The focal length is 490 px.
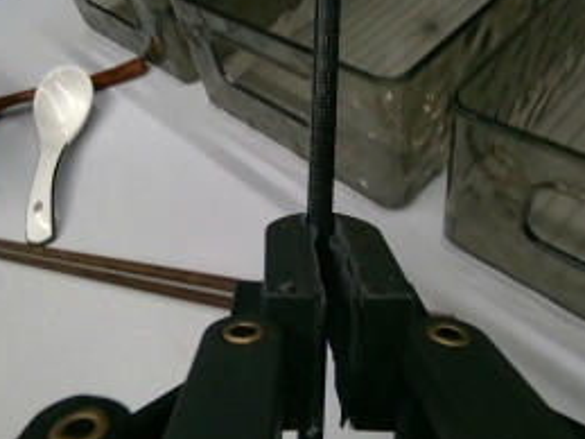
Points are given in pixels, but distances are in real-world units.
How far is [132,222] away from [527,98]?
200 millimetres

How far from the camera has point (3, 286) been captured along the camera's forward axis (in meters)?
0.249

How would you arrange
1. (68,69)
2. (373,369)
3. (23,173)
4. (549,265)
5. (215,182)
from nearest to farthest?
(373,369)
(549,265)
(215,182)
(23,173)
(68,69)

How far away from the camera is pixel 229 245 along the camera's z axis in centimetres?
23.8

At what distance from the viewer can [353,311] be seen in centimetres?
7.4

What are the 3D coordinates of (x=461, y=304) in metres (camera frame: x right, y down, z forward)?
(0.067, 0.034, 0.200)

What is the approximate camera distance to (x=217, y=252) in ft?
0.778

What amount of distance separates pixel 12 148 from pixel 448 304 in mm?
290

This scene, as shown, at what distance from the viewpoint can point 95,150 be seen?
0.301m

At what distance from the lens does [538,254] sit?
18.0 cm

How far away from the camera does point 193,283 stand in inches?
8.90

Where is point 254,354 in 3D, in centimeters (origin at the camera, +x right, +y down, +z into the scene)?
(-0.5, 1.7, 6.4)

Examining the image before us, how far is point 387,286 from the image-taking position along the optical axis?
0.073m

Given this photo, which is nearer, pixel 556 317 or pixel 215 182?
pixel 556 317

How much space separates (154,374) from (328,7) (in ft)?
0.561

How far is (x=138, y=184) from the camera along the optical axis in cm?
27.6

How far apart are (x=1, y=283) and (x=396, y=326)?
246mm

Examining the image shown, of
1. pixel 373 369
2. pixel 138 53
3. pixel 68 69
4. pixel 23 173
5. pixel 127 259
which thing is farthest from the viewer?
pixel 138 53

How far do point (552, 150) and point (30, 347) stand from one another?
22.8 centimetres

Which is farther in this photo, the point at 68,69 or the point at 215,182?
the point at 68,69

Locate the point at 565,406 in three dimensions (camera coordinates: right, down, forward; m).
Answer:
(0.093, 0.064, 0.172)

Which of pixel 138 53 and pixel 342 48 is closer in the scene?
pixel 342 48

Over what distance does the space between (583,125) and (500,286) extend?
0.101 metres
